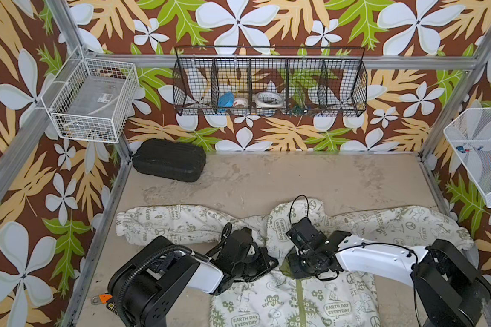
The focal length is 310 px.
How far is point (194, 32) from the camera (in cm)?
89.7
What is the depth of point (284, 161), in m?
1.223
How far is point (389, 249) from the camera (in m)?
0.562
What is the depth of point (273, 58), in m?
0.927
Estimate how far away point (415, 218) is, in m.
1.044
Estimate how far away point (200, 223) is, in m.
1.010
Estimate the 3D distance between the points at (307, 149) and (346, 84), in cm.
33.5
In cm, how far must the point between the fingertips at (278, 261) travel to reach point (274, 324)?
17.7
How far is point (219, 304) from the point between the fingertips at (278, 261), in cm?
20.7
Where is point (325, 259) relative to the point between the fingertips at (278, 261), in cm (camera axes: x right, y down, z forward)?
8.5, -7.2, -27.1
